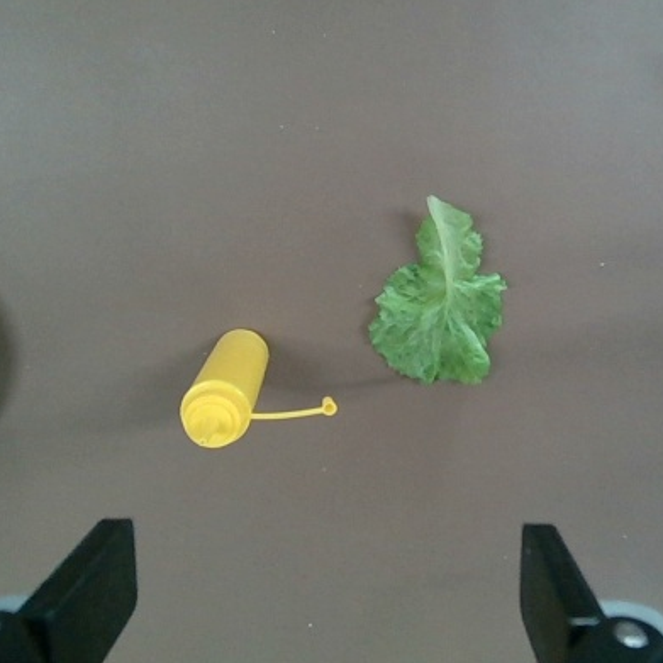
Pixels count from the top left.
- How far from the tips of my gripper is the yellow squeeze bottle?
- Around 0.28 metres.
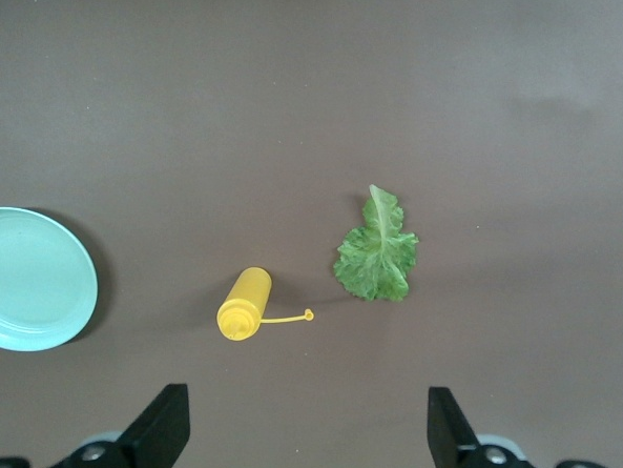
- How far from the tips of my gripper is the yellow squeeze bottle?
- Around 0.26 metres.
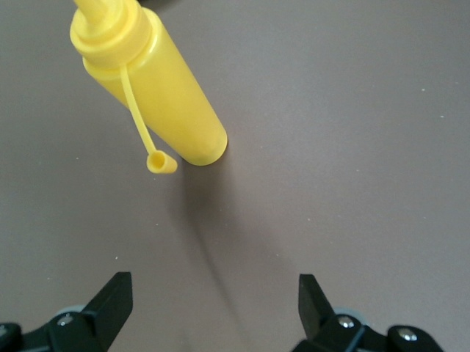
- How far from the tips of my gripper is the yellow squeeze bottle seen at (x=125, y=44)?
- Around 0.13 metres.
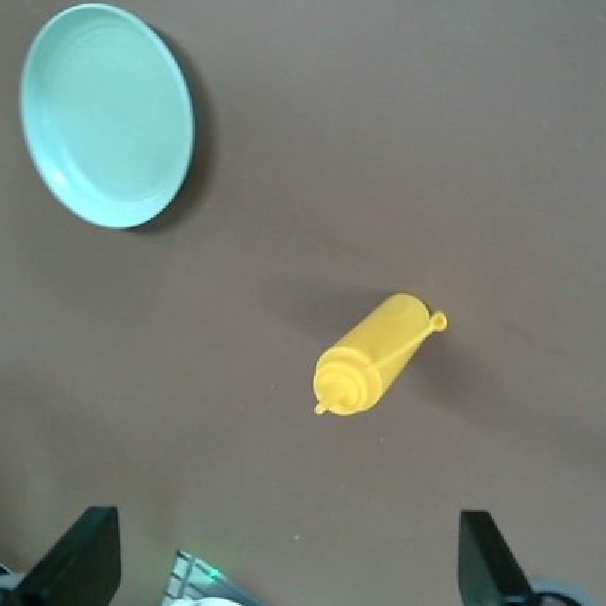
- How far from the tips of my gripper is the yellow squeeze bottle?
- Around 0.21 metres.
